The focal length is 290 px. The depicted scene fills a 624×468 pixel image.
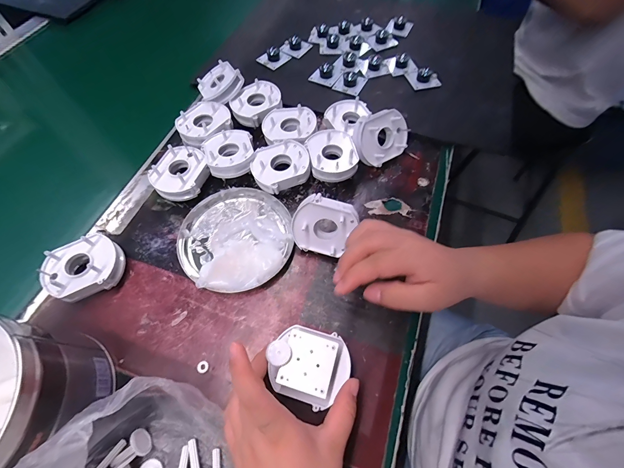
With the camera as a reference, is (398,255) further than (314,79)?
No

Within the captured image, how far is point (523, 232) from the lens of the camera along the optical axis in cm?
112.4

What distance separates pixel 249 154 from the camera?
35.7 centimetres

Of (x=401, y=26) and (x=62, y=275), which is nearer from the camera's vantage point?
(x=62, y=275)

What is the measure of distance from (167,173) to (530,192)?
3.888 ft

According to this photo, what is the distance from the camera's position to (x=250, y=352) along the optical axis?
0.29 m

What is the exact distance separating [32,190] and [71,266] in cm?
50.0

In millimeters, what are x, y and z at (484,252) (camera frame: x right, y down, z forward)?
(165, 17, 282)

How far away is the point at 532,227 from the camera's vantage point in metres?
1.11

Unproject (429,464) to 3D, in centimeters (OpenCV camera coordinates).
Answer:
(12.9, 25.3, 32.3)

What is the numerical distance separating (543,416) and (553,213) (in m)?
1.15

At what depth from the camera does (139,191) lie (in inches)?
14.76

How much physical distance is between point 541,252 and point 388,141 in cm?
21.0

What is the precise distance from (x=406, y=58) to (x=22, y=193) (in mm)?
788

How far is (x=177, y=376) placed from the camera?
27.5cm

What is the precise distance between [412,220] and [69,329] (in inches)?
15.12

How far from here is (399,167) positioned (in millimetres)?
391

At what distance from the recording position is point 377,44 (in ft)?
1.68

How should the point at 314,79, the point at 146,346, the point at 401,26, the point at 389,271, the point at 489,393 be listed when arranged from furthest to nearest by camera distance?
the point at 401,26
the point at 314,79
the point at 146,346
the point at 489,393
the point at 389,271

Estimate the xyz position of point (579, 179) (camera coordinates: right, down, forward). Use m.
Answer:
(0.930, -0.191, 1.026)

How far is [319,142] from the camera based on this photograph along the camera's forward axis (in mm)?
369

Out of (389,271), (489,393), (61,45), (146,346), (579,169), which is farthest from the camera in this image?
(579,169)

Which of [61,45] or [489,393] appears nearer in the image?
[489,393]
